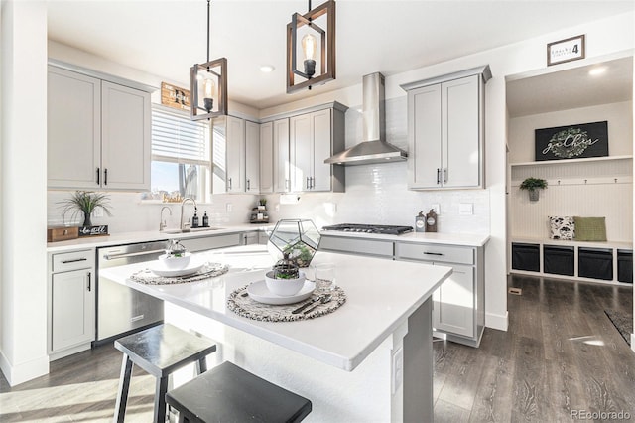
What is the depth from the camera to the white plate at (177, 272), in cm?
145.9
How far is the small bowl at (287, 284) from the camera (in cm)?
106.5
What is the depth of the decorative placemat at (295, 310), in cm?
100.8
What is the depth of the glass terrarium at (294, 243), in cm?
161.8
